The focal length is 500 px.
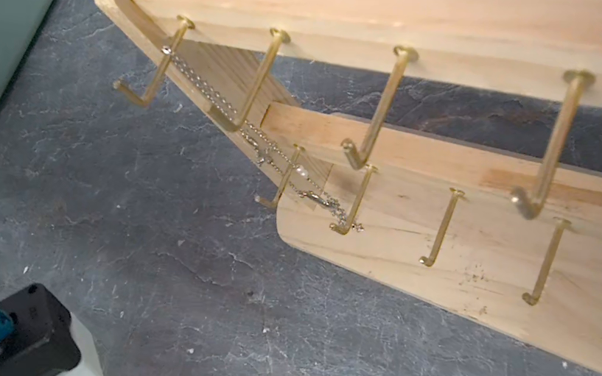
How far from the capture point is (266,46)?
0.164 metres

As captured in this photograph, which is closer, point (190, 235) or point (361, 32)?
point (361, 32)

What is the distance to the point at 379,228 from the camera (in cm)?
29.6

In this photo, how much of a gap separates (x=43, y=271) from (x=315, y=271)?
25.6cm

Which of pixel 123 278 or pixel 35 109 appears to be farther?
pixel 35 109

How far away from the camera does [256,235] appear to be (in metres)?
0.343

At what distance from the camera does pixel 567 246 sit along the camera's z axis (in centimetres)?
25.0

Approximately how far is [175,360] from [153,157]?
160mm

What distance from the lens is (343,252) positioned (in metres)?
0.306

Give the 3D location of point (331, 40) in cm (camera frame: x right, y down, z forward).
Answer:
(0.9, -3.9, 14.7)

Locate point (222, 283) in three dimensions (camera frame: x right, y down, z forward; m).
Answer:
(-0.055, 0.063, 0.340)

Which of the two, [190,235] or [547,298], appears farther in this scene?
[190,235]

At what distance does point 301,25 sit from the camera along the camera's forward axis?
0.147m

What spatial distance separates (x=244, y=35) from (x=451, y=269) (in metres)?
0.170

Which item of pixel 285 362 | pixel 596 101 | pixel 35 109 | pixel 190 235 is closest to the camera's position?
pixel 596 101

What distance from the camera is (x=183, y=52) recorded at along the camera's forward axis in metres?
0.195

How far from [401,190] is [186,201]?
17.0cm

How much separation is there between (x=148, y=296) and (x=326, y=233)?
14.6 centimetres

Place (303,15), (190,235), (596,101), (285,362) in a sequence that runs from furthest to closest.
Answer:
1. (190,235)
2. (285,362)
3. (303,15)
4. (596,101)

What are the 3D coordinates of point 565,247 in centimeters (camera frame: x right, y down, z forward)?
(13.4, 2.9, 25.1)

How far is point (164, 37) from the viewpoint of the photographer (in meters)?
0.190

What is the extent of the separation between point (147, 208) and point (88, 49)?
204 mm

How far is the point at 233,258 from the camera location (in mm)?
344
